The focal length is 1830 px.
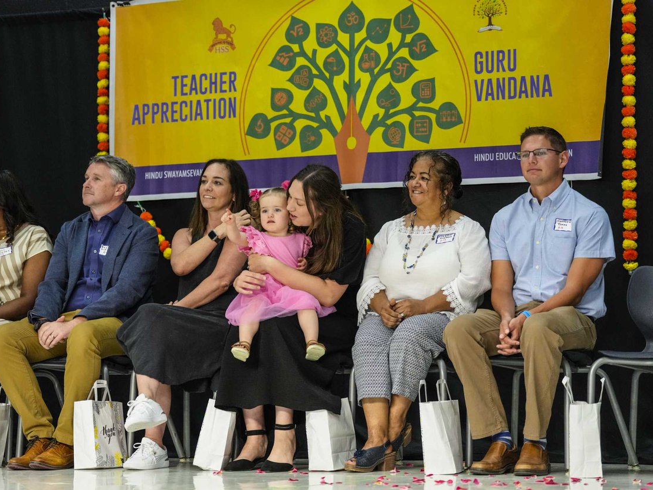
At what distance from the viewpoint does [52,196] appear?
969 centimetres

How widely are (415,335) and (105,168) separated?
229 cm

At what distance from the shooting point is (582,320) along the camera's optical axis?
22.2 feet

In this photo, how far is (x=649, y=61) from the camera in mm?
7928

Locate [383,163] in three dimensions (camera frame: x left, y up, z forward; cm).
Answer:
(-26, 38, 852)

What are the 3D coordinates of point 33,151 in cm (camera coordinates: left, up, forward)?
(156, 50, 976)

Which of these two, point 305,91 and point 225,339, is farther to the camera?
point 305,91

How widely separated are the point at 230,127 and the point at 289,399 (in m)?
2.56

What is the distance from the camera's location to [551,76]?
8038 millimetres

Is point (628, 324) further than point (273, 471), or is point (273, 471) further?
point (628, 324)

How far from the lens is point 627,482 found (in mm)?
6011

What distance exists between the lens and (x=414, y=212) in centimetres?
774

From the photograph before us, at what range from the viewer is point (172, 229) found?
9.23 meters

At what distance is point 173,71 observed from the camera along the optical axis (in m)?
9.28

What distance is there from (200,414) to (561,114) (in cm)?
237

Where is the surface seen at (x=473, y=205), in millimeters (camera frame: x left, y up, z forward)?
(-670, 179, 8351)

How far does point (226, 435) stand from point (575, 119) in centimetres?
221

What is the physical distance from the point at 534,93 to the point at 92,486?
313 centimetres

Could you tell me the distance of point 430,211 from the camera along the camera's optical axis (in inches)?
298

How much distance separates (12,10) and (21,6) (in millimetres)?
64
